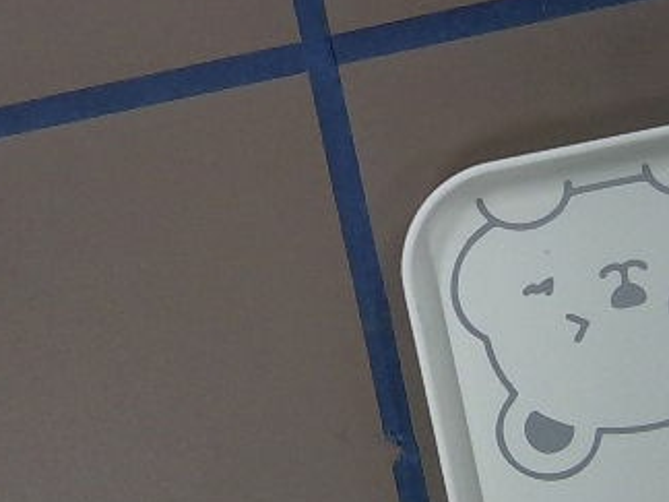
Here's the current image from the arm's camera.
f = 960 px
Question: How far is point (73, 488) from where the picture was taken? Use metres. Leave out the unit.
Answer: 0.334

Question: Work out how far point (170, 42) is from the camera's viewpoint. Use metres. Leave out the unit.
Answer: 0.314

Question: What's the z-distance of point (242, 89) from the camera? Use metres. Leave out the unit.
Answer: 0.315

Question: What distance is point (389, 205) from the camera at? Use metres. Leave out the unit.
Answer: 0.316

Question: Let me know the depth of point (207, 217). Use metres. Leave out the unit.
Answer: 0.320

Question: Along the viewing direction, how far away is point (118, 265)? Use metres. Leave out the unit.
Answer: 0.324

Question: Checking: how far is point (89, 25) from my camera right now? Use metres. Leave out the unit.
Answer: 0.315

